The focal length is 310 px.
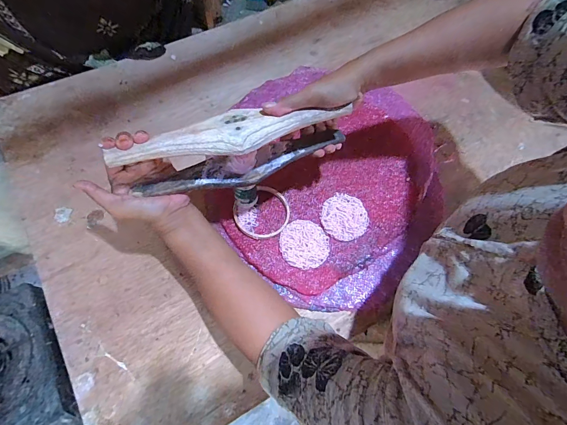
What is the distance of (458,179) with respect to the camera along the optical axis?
21.69 inches

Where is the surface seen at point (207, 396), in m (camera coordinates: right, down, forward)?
(-0.100, 0.243, 0.412)

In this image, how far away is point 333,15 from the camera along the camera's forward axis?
685 millimetres

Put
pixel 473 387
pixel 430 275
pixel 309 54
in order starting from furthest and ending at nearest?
pixel 309 54 > pixel 430 275 > pixel 473 387

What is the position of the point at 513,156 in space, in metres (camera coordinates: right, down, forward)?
(0.428, -0.104, 0.582)

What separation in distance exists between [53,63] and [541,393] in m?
0.79

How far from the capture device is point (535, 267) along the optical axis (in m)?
0.23

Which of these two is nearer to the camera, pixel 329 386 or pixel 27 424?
pixel 329 386

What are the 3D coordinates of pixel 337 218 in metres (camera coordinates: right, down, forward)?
(0.086, 0.010, 0.496)

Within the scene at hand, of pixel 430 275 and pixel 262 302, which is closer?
pixel 430 275

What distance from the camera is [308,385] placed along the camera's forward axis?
0.913ft

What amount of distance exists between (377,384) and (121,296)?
0.37m

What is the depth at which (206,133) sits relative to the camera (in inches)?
13.97

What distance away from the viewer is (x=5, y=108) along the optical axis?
553 millimetres

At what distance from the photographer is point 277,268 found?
1.544 feet

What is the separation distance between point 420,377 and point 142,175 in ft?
1.20

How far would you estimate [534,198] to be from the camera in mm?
267

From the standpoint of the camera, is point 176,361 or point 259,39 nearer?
point 176,361

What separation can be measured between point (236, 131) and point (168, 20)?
0.50m

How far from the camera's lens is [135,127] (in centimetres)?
55.3

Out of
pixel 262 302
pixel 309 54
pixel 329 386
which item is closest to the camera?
pixel 329 386

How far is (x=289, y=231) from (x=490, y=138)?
17.17 inches

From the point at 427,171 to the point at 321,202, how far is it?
0.658 ft
